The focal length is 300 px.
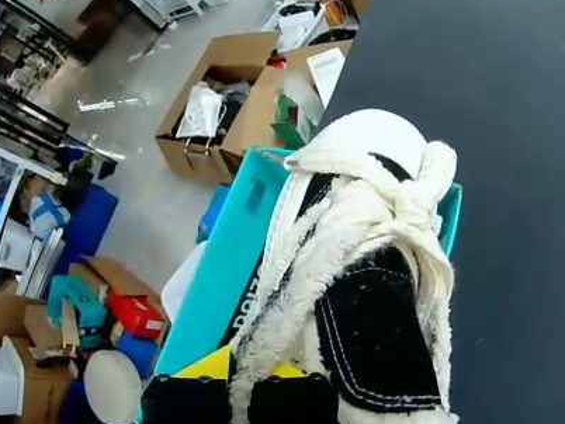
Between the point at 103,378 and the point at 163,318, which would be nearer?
the point at 103,378

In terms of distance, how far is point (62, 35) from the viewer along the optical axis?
2.303 metres

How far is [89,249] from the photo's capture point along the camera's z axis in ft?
5.596

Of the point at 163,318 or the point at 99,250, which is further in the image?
the point at 99,250

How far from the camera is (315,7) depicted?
135.7 cm

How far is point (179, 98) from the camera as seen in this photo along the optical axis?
1.394 m

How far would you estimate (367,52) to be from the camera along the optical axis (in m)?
0.483

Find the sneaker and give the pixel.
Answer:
(366, 292)

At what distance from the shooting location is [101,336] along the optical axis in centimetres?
115.0

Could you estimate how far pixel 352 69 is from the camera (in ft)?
1.580

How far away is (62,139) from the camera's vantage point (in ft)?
5.876

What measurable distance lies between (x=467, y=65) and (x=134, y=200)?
1898 millimetres

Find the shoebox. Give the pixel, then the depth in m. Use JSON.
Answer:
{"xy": [228, 268], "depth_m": 0.319}

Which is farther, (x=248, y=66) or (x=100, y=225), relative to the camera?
(x=100, y=225)

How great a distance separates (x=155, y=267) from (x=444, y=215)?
1549mm

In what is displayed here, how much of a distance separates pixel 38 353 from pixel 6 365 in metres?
0.209

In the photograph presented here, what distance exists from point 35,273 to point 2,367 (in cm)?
82.4

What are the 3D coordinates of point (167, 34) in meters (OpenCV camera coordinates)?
(-1.120, -1.922, 2.568)

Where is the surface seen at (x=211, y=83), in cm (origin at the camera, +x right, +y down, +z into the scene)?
(-34.7, -67.8, 141.6)
